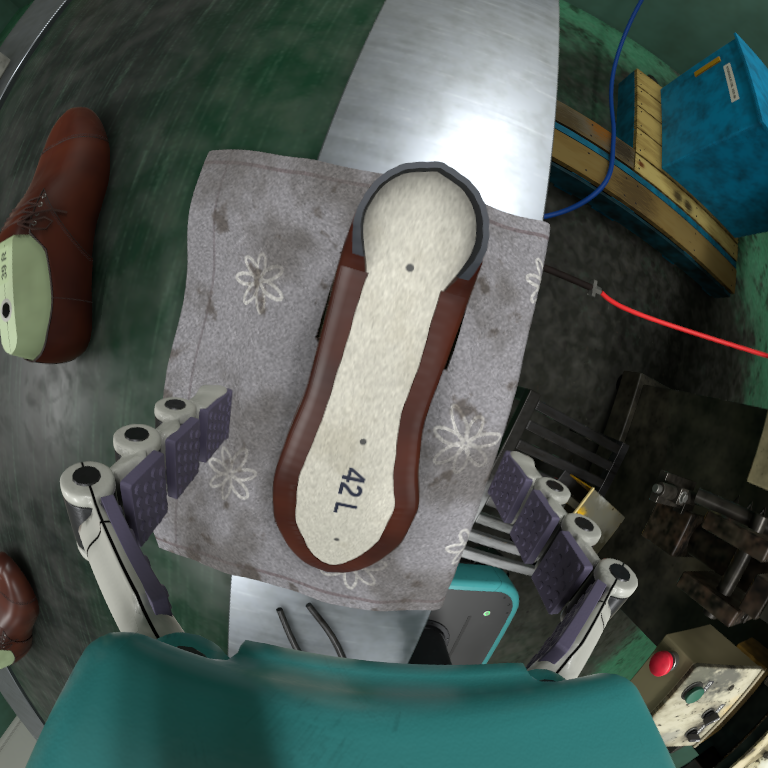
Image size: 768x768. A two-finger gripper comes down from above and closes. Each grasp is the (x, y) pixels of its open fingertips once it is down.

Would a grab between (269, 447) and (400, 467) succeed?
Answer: No

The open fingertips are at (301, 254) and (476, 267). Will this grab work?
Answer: No

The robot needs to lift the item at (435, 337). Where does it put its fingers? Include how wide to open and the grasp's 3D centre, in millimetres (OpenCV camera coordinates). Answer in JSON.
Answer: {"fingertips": [[285, 413], [424, 437]], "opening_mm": 90, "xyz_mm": [-18, 26, 228]}

